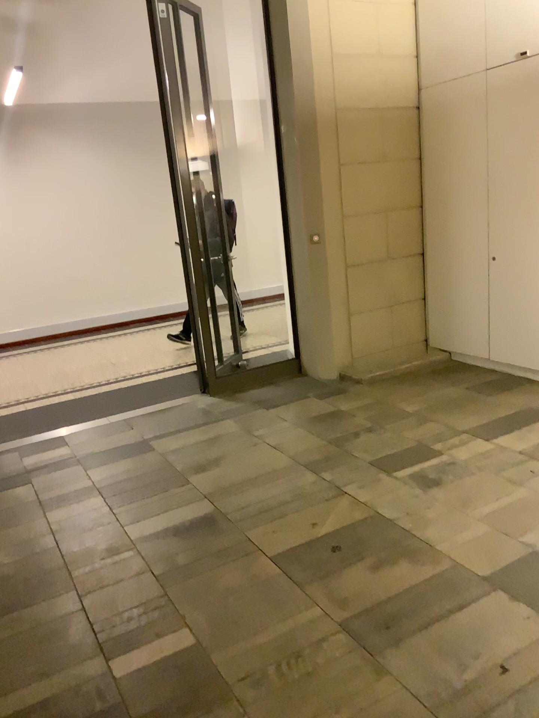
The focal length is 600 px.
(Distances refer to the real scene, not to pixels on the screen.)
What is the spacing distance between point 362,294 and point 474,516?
8.27ft

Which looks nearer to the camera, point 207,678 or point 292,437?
point 207,678

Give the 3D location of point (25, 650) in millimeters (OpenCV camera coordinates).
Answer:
(-883, 1090, 2170)

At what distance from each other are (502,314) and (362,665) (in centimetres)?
326

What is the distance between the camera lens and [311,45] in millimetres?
4422

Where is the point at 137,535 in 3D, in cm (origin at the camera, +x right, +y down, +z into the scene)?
(-63, 89, 287)

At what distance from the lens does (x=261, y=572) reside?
249 cm

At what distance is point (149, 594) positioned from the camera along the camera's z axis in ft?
7.94

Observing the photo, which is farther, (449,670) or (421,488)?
(421,488)

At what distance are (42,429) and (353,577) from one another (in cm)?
293

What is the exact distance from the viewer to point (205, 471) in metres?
3.53

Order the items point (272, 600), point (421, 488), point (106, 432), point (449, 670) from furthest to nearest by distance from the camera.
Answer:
point (106, 432) > point (421, 488) > point (272, 600) > point (449, 670)

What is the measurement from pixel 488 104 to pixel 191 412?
3.13 metres

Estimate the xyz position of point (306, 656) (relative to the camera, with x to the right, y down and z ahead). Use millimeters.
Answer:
(127, 1029, 2010)

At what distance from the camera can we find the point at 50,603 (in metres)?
2.44

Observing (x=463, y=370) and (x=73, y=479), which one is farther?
(x=463, y=370)

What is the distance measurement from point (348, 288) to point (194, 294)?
125 centimetres

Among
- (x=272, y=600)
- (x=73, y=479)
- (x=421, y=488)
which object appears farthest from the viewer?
(x=73, y=479)

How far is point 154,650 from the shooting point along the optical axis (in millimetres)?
2109

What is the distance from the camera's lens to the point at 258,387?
16.2ft

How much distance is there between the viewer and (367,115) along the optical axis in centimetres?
472

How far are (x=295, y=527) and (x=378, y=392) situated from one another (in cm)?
197

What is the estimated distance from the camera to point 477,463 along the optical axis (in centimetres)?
326
